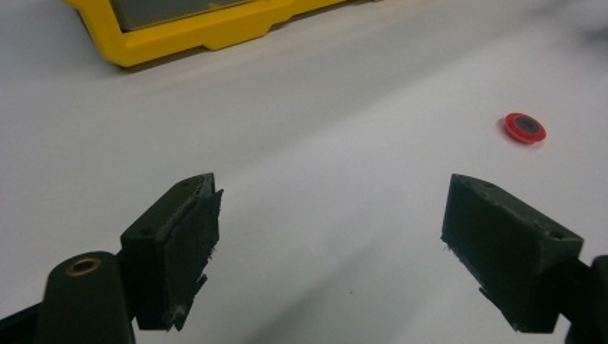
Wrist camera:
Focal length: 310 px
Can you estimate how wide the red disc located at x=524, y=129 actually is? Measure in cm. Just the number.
3
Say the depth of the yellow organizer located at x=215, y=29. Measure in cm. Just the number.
25
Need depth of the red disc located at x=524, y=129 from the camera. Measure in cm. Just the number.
22
